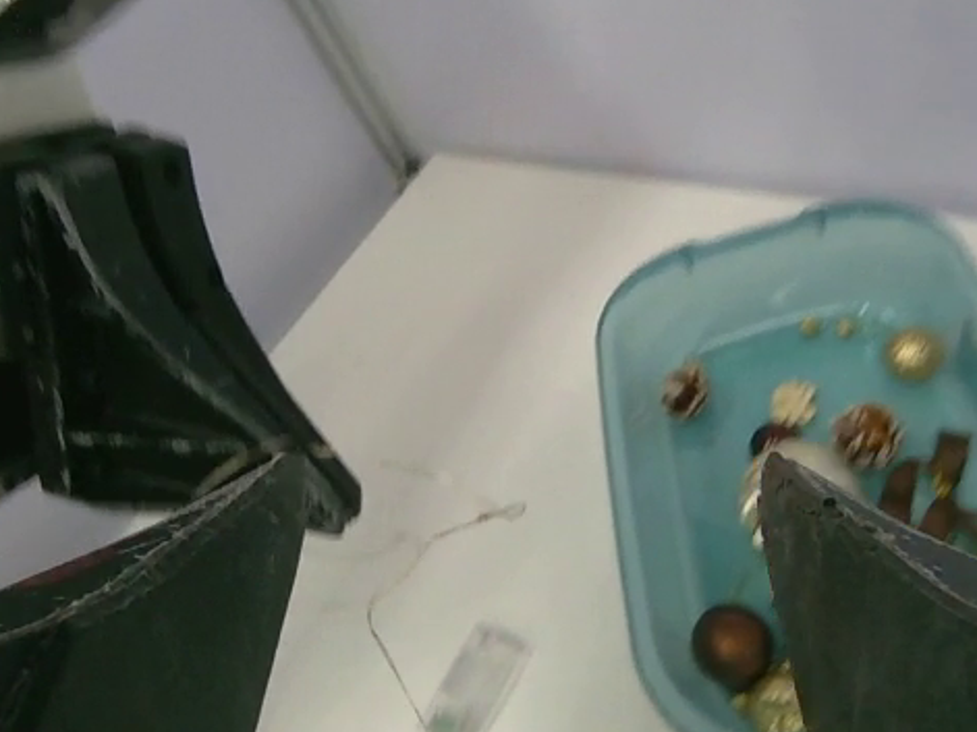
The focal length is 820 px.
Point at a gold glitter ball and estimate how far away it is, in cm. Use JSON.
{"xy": [915, 353], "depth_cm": 55.1}
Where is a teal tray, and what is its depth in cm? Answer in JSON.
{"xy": [727, 301], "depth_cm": 62.6}
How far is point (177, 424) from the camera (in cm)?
23.1
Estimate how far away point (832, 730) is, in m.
0.114
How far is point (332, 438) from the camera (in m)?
0.734
